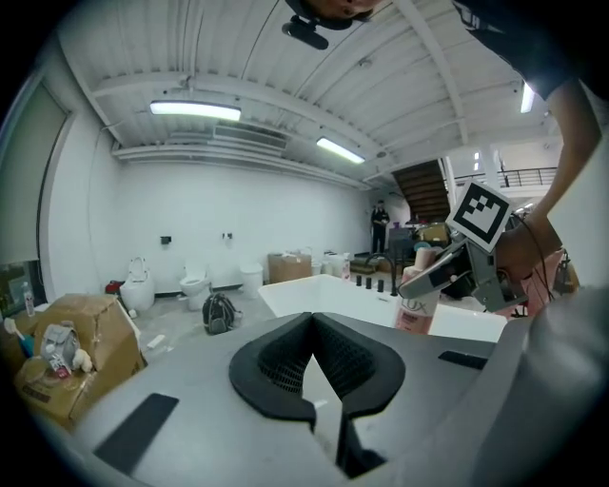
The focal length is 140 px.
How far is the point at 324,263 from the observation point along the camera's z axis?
3.007 meters

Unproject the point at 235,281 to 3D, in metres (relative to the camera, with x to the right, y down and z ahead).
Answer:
(-1.362, 0.743, 2.548)

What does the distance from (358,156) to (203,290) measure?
11.429 ft

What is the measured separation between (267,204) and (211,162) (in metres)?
1.373

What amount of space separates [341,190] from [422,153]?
7.530ft

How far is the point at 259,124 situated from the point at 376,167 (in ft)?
9.682

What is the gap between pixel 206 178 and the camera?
2.217 m

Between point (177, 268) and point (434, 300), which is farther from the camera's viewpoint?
point (177, 268)

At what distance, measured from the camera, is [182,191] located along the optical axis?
198.4cm

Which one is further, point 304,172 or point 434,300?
point 304,172

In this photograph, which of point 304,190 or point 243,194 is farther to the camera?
point 304,190

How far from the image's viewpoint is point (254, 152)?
224.5 cm

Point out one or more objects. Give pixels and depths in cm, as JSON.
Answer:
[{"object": "bottle", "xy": [416, 309], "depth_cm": 18.6}, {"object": "backpack", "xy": [220, 313], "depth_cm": 124.5}]

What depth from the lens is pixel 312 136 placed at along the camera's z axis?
7.440 ft

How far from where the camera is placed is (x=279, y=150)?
7.845 feet

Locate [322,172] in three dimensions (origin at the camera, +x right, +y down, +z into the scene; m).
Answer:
(0.357, -1.607, 3.101)

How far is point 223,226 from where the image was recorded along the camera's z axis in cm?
241.6

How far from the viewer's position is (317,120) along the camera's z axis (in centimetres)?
168.1
